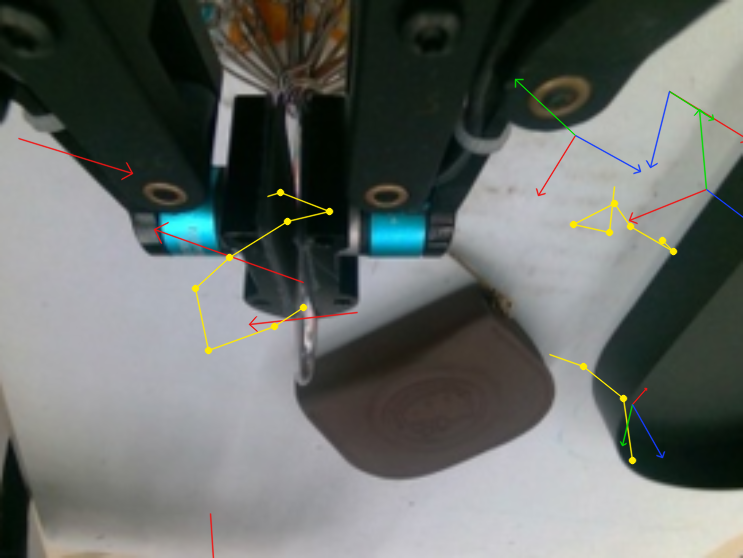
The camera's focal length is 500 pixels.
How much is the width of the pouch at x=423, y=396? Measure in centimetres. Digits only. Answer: 10.4
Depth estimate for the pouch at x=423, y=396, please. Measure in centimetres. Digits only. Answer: 22.1
